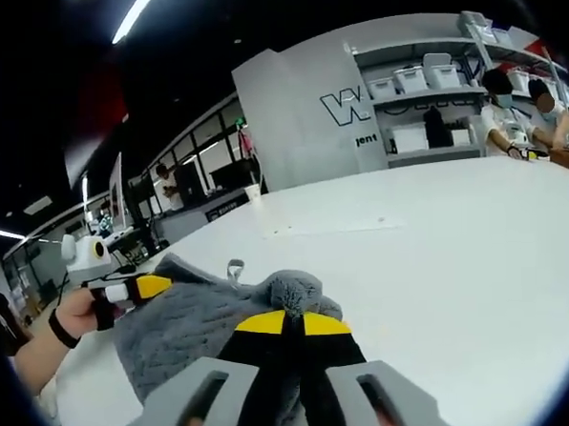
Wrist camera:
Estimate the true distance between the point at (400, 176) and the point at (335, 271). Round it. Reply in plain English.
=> The distance is about 0.5 meters.
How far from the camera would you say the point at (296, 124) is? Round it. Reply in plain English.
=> Maybe 2.4 meters.
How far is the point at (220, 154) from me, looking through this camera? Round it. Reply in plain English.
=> About 3.9 meters from the camera.
